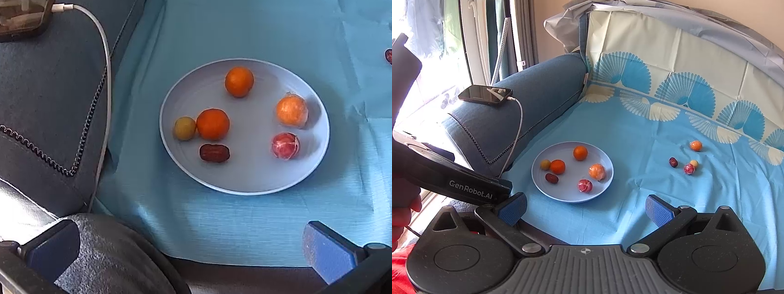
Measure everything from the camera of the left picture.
Query: Range to the blue sofa armrest at (43, 64)? (in centimetres)
Result: 31.0 cm
Query: How far does the small yellow fruit at (184, 128) lie from the point of view of this shot? (in centimetres)
Result: 39.4 cm
Query: check: width of the pale blue plate at (204, 169) < 8.3 cm?
Result: no
